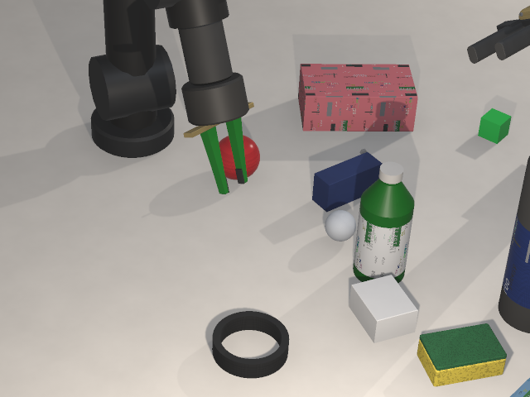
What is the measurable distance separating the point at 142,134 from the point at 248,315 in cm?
40.2

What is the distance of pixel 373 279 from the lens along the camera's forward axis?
5.633 feet

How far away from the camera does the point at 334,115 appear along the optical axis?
2.027 m

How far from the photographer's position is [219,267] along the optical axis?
70.17 inches

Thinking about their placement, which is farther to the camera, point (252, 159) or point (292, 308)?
point (252, 159)

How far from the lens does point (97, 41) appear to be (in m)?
2.221

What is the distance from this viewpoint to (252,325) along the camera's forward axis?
1685mm

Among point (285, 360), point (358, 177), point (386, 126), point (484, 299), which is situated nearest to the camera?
point (285, 360)

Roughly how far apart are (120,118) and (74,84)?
0.195 meters

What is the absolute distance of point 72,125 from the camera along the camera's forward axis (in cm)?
202.8

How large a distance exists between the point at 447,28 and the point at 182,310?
2.784ft

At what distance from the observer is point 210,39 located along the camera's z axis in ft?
5.151

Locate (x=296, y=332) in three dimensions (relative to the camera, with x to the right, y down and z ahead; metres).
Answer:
(0.039, 0.170, 1.689)

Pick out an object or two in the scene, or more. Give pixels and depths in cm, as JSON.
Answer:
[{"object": "bottle", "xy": [383, 227], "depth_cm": 170.3}, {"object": "ball", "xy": [340, 225], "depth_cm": 180.9}]

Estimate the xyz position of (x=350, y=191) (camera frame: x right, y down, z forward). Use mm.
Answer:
(121, -10, 1893)

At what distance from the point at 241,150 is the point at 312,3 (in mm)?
767

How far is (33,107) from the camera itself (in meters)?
2.061

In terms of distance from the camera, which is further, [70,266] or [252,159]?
[252,159]
